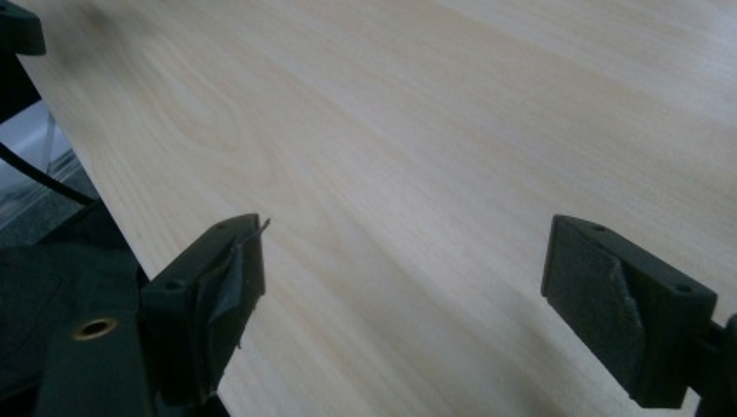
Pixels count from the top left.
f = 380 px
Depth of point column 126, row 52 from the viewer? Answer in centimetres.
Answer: 23 centimetres
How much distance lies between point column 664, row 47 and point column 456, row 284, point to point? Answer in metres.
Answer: 0.13 metres
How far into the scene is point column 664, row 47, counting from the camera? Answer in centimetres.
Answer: 15 centimetres
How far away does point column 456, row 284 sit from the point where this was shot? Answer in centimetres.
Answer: 12 centimetres
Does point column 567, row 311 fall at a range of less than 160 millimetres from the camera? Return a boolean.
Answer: true
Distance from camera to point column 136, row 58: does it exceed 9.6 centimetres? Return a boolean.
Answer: true
